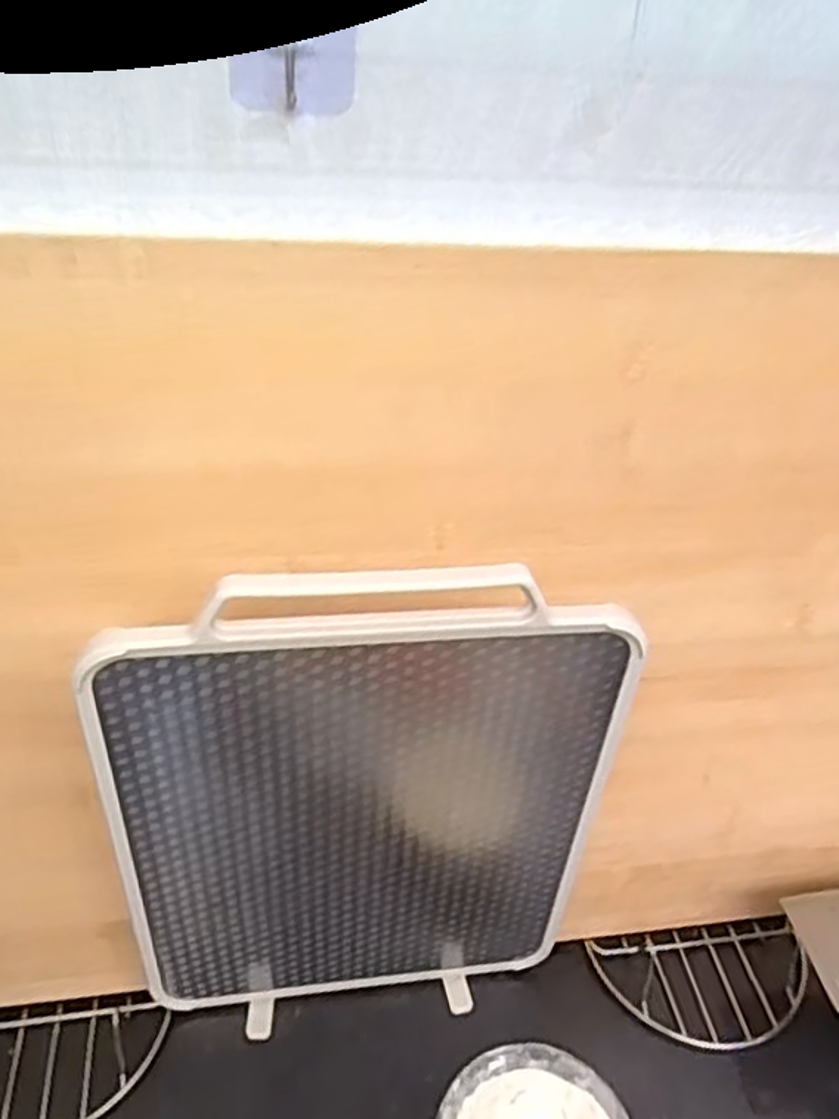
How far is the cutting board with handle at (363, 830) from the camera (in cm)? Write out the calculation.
Edges: (73, 684), (637, 684)
Actual size ≈ 33.8 cm
Size in the image = 637 - 73 = 564 px
Focal length ≈ 840 px
Distance from the camera = focal length · actual size / size in the image = 840 · 33.8 / 564 = 50.3 cm
